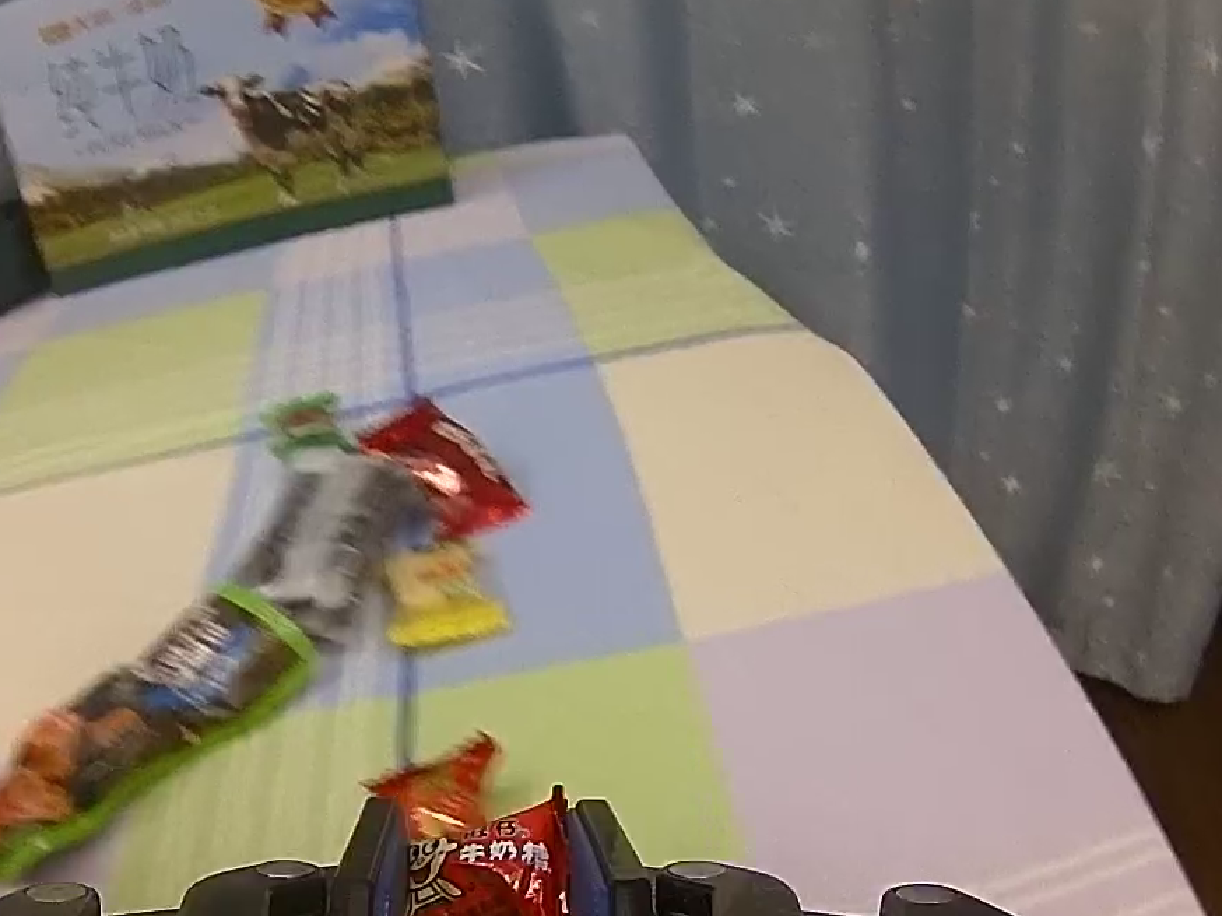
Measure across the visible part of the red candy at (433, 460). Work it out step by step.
Real span: about 5.0 cm
Endpoints: (394, 417), (493, 526)
Span in the image = sqrt((493 - 394)^2 + (526 - 417)^2) = 147 px
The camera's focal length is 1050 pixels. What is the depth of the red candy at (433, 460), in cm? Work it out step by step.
Distance from the camera = focal length * real span / span in the image = 1050 * 5.0 / 147 = 35.7 cm
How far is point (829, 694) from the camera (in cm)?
25.1
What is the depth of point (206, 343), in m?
0.508
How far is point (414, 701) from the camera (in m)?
0.275
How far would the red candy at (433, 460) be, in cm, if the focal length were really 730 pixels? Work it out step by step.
Distance from the camera = focal length * real span / span in the image = 730 * 5.0 / 147 = 24.8 cm
